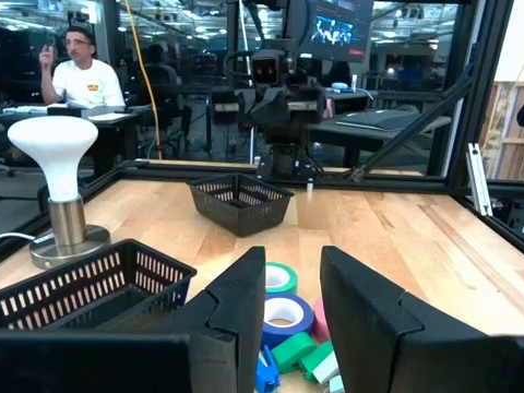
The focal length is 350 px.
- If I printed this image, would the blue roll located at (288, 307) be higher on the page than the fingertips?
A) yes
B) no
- B
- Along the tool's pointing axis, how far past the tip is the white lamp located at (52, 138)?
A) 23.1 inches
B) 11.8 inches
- B
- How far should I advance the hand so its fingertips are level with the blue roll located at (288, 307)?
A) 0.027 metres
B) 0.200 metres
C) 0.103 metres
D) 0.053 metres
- B
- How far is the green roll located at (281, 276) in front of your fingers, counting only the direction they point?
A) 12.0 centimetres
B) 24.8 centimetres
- B
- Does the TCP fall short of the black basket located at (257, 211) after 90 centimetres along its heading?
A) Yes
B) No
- B
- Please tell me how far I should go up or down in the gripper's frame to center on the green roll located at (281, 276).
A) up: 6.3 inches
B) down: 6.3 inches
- B
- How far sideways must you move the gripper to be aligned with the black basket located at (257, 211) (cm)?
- left: 1.4 centimetres
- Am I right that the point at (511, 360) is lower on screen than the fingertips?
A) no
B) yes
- B
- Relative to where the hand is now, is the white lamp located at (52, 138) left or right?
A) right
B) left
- B
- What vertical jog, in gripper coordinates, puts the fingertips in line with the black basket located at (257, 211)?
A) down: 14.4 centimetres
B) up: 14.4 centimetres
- A
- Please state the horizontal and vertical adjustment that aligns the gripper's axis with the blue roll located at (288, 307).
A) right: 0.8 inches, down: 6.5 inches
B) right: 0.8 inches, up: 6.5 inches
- A
